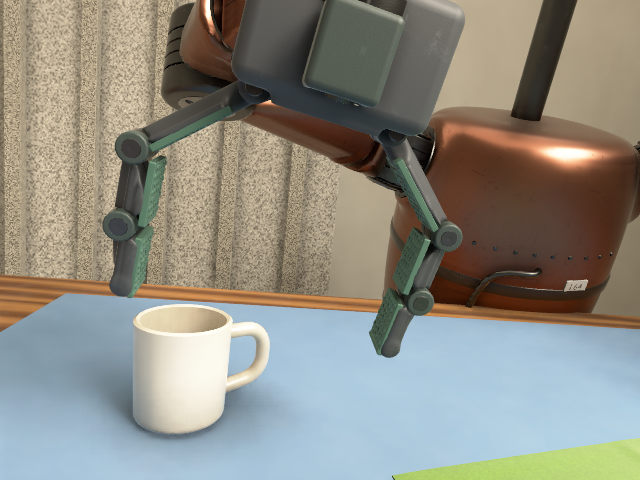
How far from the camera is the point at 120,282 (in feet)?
0.785

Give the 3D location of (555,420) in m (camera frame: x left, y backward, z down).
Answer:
(-0.195, -0.383, 0.149)

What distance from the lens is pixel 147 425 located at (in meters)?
0.311

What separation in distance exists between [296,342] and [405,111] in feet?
1.129

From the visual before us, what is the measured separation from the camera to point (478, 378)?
17.83 inches

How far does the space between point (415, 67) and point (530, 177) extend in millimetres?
557

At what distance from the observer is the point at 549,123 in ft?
2.679

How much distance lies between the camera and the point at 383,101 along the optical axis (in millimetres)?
208

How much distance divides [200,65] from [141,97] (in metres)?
1.003

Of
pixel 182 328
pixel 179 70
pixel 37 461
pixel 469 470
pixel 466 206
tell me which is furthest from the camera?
pixel 466 206

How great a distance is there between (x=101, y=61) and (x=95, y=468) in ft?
4.295

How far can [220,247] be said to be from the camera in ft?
4.555

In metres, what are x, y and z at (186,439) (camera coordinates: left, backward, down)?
(0.089, -0.310, 0.133)

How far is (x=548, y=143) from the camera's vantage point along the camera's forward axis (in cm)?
69.2

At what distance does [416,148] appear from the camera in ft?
2.437

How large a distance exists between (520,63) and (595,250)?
1088 millimetres

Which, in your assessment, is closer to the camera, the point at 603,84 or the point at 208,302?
the point at 208,302

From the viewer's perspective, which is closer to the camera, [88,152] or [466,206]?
[466,206]

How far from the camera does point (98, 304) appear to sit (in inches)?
22.30

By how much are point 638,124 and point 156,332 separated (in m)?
1.913

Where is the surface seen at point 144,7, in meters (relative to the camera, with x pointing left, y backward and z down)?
(0.491, -1.297, -0.651)

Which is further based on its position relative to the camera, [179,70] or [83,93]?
[83,93]

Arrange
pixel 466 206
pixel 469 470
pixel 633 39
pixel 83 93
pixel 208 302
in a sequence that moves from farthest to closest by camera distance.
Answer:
1. pixel 633 39
2. pixel 83 93
3. pixel 466 206
4. pixel 208 302
5. pixel 469 470
